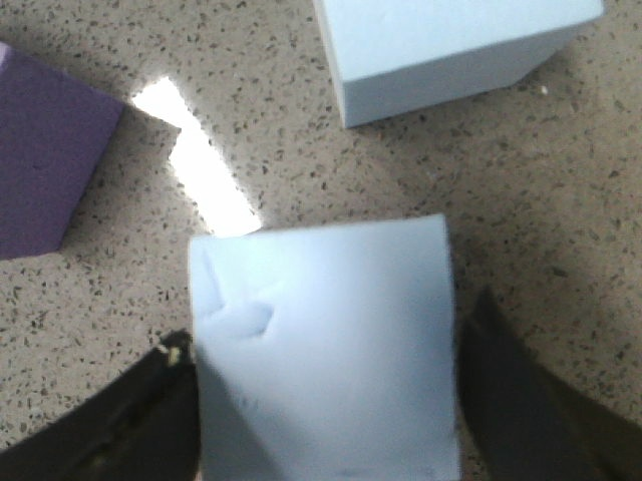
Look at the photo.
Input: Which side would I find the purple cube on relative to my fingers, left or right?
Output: left
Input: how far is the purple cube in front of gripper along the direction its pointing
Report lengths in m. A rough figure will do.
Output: 0.05 m
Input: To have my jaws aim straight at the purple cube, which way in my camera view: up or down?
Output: up
